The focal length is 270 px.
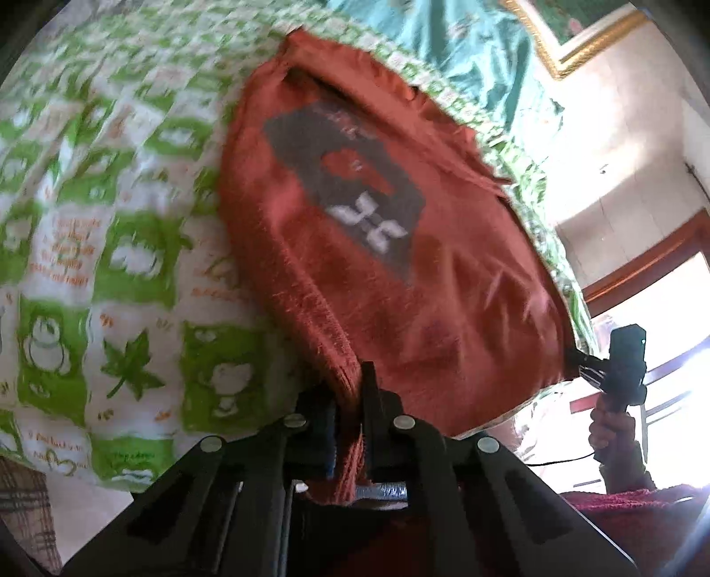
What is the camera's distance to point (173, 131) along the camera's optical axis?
124 millimetres

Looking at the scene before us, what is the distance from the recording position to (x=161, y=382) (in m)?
0.088

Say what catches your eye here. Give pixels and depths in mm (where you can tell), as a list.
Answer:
- bright window (657, 320)
- teal quilt (466, 49)
- small rust-red knit sweater (400, 249): 194 mm

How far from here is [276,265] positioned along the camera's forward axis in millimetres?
119

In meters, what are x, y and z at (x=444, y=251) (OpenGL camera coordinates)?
(0.082, 0.040, -0.225)

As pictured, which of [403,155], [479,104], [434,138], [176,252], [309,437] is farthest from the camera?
[479,104]

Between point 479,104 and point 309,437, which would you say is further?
point 479,104

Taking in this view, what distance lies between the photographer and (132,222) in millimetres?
95

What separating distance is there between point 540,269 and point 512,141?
0.587 meters

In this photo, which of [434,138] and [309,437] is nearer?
[309,437]

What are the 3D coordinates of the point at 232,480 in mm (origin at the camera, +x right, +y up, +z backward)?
(-33, -52, -59)

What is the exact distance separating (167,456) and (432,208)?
11.02 inches

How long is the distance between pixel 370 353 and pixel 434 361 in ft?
0.157

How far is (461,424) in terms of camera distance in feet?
0.514

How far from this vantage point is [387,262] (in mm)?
179

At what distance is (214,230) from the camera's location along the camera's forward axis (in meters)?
0.121

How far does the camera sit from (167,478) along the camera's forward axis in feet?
0.160

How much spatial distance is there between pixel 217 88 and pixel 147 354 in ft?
0.716
